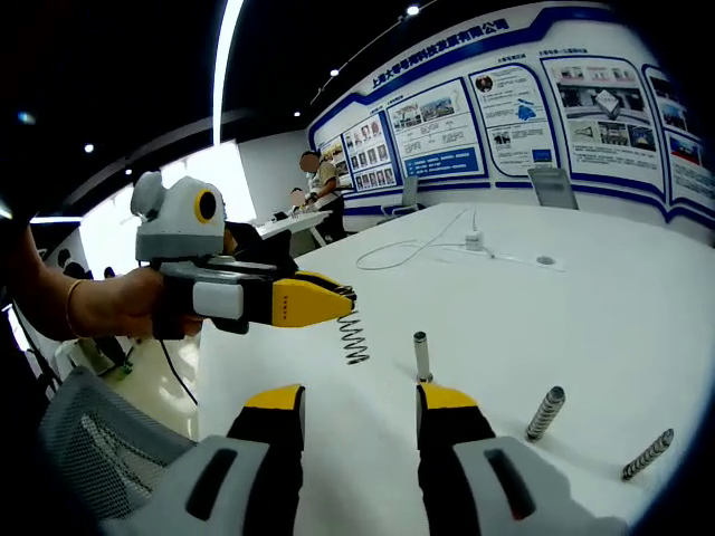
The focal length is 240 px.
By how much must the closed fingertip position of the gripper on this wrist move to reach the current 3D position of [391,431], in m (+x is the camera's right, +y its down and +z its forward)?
(0.021, 0.071, 0.043)

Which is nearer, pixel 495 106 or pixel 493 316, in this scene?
pixel 493 316

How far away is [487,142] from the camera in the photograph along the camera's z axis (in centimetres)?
169.8

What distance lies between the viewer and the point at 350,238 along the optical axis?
87.1 centimetres

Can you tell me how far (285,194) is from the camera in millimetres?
4367

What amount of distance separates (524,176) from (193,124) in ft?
14.263

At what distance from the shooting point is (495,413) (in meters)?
0.151

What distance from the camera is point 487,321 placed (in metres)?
0.267

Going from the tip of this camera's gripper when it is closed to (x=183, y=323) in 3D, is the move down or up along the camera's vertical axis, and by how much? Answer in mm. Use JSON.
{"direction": "up", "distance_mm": 23}

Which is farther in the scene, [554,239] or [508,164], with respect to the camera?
[508,164]

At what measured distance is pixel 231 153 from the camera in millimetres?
3609

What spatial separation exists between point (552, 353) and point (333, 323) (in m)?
0.304

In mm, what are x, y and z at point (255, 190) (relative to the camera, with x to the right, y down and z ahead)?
(-2078, -1686, 4040)

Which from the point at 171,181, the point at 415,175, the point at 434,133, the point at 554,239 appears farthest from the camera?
the point at 171,181

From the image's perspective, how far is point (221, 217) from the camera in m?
0.172

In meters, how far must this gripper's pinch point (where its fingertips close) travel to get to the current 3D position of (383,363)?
0.133

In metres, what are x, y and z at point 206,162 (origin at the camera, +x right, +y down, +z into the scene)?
(-2.978, -2.188, 3.384)

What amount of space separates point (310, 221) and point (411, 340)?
2.084 m

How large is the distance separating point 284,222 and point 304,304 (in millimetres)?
2675

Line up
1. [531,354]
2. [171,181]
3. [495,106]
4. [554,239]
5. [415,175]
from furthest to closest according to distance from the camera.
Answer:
1. [171,181]
2. [415,175]
3. [495,106]
4. [554,239]
5. [531,354]

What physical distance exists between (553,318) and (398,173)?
3007mm

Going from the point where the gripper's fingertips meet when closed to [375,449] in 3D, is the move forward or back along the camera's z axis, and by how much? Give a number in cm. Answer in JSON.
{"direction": "forward", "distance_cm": 3.0}

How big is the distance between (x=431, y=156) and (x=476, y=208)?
5.880ft

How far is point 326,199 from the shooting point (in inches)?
97.58

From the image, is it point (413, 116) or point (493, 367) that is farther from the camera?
point (413, 116)

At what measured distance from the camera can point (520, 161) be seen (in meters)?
1.529

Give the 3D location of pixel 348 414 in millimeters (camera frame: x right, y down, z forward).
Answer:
(-13, 131, 196)
